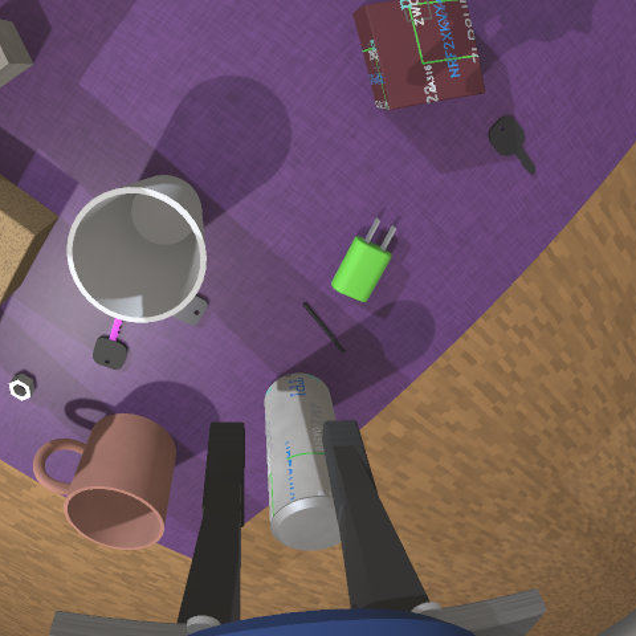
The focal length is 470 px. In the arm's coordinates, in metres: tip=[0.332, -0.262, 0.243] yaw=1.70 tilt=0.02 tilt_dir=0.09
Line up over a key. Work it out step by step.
Key: pixel (190, 310)
Going straight down, the gripper lands at: (264, 226)
Offset right in the picture ≈ -0.052 m
Offset up in the picture ≈ -0.062 m
Picture right, in the arm's axes = (cos(yaw), sin(yaw)) = (cos(1.70), sin(1.70)) = (-0.129, 0.992)
Picture up, in the arm's axes = (-sin(yaw), cos(yaw)) = (-0.992, -0.129)
Move = offset right × picture right + offset up × picture up = -0.052 × (-0.129, 0.992) + (-0.062) × (-0.992, -0.129) = (0.068, -0.044) m
Target = tip + move = (0.332, -0.262) + (0.068, -0.044) = (0.400, -0.306) m
Distance to move = √(0.068² + (-0.044)²) = 0.081 m
Already lined up (within 0.02 m)? 0.081 ≥ 0.02, so no
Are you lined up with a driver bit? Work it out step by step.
Driver bit: pixel (323, 327)
Going straight down, the gripper lands at: (264, 226)
Offset right in the picture ≈ 0.046 m
Offset up in the picture ≈ -0.077 m
Picture right, in the arm's axes = (cos(yaw), sin(yaw)) = (cos(1.70), sin(1.70)) = (-0.129, 0.992)
Picture up, in the arm's axes = (-sin(yaw), cos(yaw)) = (-0.992, -0.129)
Move = offset right × picture right + offset up × picture up = 0.046 × (-0.129, 0.992) + (-0.077) × (-0.992, -0.129) = (0.070, 0.056) m
Target = tip + move = (0.332, -0.262) + (0.070, 0.056) = (0.402, -0.206) m
Distance to move = √(0.070² + 0.056²) = 0.090 m
Lined up (within 0.02 m)? 0.090 ≥ 0.02, so no
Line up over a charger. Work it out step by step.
Charger: pixel (363, 265)
Going straight down, the gripper lands at: (264, 226)
Offset right in the picture ≈ 0.067 m
Offset up in the picture ≈ -0.021 m
Picture right, in the arm's axes = (cos(yaw), sin(yaw)) = (cos(1.70), sin(1.70)) = (-0.129, 0.992)
Picture up, in the arm's axes = (-sin(yaw), cos(yaw)) = (-0.992, -0.129)
Move = offset right × picture right + offset up × picture up = 0.067 × (-0.129, 0.992) + (-0.021) × (-0.992, -0.129) = (0.012, 0.069) m
Target = tip + move = (0.332, -0.262) + (0.012, 0.069) = (0.344, -0.193) m
Distance to move = √(0.012² + 0.069²) = 0.070 m
Already lined up (within 0.02 m)? 0.070 ≥ 0.02, so no
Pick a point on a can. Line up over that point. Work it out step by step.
Can: pixel (300, 463)
Going straight down, the gripper lands at: (264, 226)
Offset right in the picture ≈ 0.021 m
Offset up in the picture ≈ -0.117 m
Picture right, in the arm's axes = (cos(yaw), sin(yaw)) = (cos(1.70), sin(1.70)) = (-0.129, 0.992)
Picture up, in the arm's axes = (-sin(yaw), cos(yaw)) = (-0.992, -0.129)
Move = offset right × picture right + offset up × picture up = 0.021 × (-0.129, 0.992) + (-0.117) × (-0.992, -0.129) = (0.113, 0.036) m
Target = tip + move = (0.332, -0.262) + (0.113, 0.036) = (0.445, -0.226) m
Distance to move = √(0.113² + 0.036²) = 0.119 m
Already lined up (within 0.02 m)? 0.119 ≥ 0.02, so no
